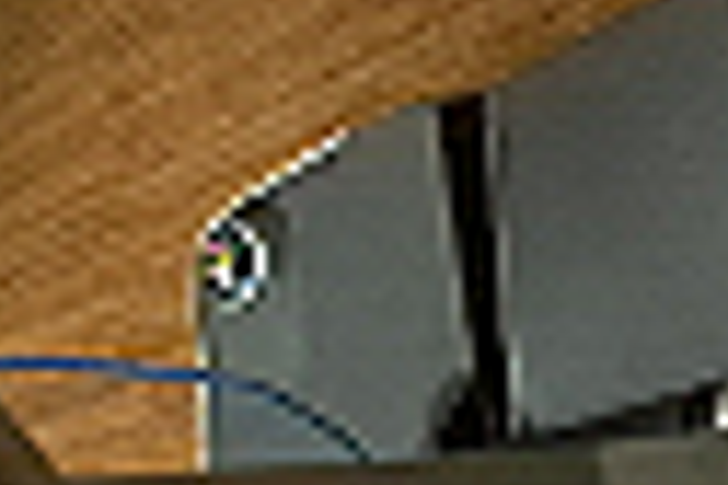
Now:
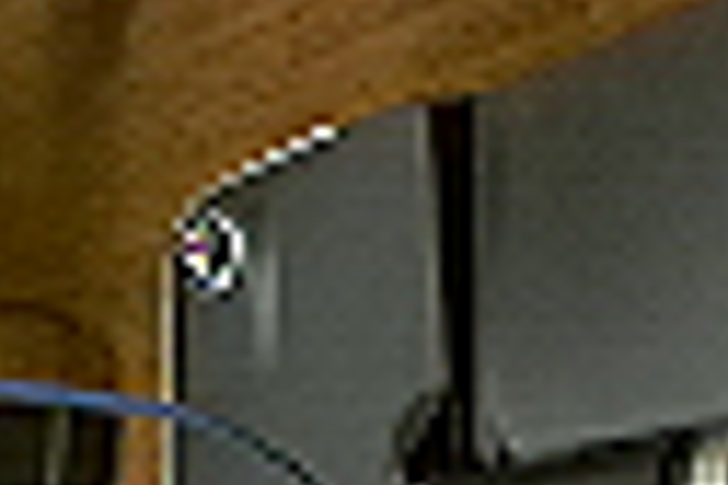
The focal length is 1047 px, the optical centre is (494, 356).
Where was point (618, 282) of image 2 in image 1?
[633, 252]
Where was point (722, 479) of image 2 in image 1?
out of view
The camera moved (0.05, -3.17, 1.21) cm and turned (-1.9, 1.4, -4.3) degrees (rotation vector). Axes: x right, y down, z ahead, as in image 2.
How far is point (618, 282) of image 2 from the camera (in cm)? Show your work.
In image 1: (633, 252)
Lens distortion: small
Without the rotation = (633, 252) rotated by (1.9, -1.4, 4.3) degrees = (616, 227)
Parallax in y = 227 − 282 = -55 px
Pixels from centre = 227 − 356 = -129 px
Depth = (focal length × move down − pixels from centre × move ahead) / parallax = (1047 × (-3.17) − (-129) × 1.21) / (-55) = (-3318.99 − (-156.09)) / (-55) = -3162.9 / (-55) = 57.5 cm
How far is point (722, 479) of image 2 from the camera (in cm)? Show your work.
In image 1: out of view, so can't triangulate
Estimated depth ≈ 39.2 cm
